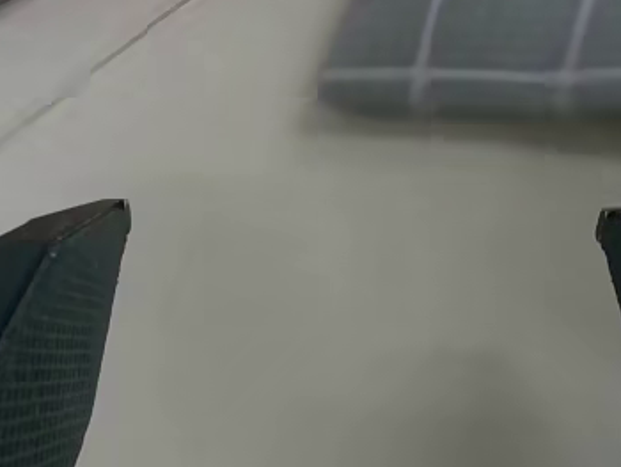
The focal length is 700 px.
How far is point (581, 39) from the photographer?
0.153 meters

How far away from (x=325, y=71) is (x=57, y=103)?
0.126m

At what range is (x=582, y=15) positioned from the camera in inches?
6.21

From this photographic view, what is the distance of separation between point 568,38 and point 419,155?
0.043 meters

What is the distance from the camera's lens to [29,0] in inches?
14.69

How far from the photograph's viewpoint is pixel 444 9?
18.0 cm

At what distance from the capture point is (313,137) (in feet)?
0.588

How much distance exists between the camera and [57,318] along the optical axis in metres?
0.074

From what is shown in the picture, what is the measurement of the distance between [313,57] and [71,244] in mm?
137

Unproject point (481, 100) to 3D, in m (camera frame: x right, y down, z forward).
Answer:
(0.039, -0.030, 0.157)

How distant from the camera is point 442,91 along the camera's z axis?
164 mm

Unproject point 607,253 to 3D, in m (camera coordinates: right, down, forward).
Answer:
(0.041, 0.003, 0.096)

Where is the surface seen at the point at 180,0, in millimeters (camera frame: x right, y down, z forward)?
(-54, -96, 283)

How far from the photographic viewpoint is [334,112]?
181 mm

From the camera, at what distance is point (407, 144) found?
162 mm
